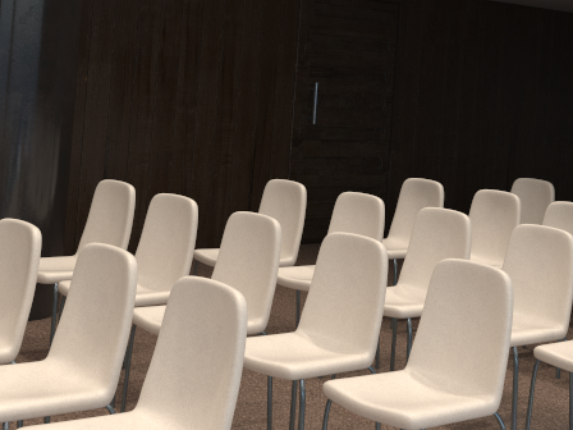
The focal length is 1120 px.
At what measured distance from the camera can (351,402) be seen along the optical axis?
12.8 feet

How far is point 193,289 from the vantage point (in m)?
3.45

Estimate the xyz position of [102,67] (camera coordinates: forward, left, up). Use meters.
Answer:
(8.68, 1.44, 1.15)

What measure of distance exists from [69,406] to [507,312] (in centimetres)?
151

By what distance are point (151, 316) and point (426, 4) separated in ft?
22.7

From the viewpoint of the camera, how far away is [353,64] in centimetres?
1049

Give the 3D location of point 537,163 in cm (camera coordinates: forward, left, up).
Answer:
(1248, -276, 58)

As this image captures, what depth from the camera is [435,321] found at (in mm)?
4260

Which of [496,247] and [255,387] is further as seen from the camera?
[496,247]

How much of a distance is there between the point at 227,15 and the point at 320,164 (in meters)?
1.78

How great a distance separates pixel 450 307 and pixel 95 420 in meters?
1.45

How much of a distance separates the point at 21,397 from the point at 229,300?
31.0 inches

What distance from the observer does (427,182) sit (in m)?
7.54

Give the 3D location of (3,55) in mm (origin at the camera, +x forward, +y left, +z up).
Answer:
(6295, 1617, 901)

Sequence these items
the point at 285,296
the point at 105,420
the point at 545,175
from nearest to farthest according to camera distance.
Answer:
the point at 105,420 < the point at 285,296 < the point at 545,175

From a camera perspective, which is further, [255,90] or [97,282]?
[255,90]

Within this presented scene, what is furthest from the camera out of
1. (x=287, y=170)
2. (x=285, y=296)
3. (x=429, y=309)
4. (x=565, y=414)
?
(x=287, y=170)

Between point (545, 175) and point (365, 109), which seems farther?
point (545, 175)

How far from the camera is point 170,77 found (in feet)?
29.9

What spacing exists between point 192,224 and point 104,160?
11.8 ft

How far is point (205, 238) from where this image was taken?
9.60 m

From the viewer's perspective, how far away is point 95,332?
12.8ft

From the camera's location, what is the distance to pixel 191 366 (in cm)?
345
